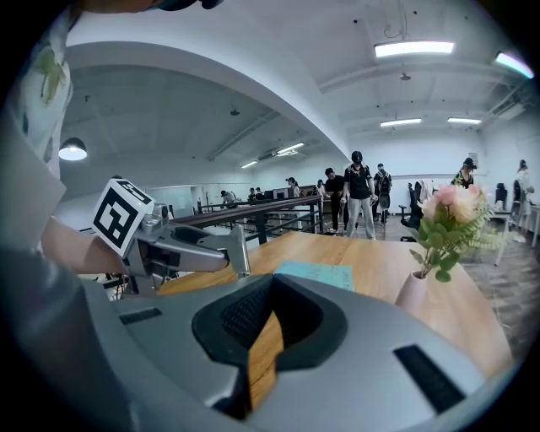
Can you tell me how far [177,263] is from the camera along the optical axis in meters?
0.130

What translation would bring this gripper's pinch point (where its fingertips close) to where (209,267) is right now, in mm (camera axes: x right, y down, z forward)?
(-74, 16, 42)

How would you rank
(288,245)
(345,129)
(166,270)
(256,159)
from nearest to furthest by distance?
(166,270) → (288,245) → (345,129) → (256,159)

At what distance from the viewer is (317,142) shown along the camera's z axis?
449.3 centimetres

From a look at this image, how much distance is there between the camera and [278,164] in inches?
215.37

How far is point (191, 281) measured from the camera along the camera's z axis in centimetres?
41.6

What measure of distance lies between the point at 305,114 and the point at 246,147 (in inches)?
148.78

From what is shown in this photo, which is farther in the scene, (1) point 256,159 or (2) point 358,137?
(1) point 256,159

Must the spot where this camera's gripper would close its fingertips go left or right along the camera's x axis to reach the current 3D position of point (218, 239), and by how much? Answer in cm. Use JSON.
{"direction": "left", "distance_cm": 7.8}

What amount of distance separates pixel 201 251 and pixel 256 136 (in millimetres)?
4704

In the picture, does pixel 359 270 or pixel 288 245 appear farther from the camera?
pixel 288 245

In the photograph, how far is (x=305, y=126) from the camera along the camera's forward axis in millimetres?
1755

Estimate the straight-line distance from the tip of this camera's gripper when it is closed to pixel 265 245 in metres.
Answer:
0.664

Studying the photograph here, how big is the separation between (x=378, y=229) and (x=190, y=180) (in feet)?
21.546

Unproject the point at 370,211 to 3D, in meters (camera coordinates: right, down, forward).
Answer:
(1.807, -0.042, 2.004)

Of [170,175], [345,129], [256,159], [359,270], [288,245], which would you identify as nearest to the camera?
[359,270]

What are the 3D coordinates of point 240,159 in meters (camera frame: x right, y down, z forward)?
(-1.411, -2.457, 5.389)

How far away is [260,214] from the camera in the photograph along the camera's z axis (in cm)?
98.1

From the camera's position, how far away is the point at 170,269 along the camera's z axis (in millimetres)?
130

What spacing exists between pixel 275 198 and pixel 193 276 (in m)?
2.604

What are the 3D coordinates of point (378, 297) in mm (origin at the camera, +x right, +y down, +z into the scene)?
(290, 229, 250)

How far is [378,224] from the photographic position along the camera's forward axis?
9.678 ft

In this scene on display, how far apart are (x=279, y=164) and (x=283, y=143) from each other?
99.2cm

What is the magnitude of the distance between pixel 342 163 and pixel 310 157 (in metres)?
1.383

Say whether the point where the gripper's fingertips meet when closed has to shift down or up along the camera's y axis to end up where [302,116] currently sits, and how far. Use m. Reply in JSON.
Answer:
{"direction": "up", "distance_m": 1.386}

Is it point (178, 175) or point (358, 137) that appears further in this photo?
point (178, 175)

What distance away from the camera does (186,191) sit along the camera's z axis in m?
4.716
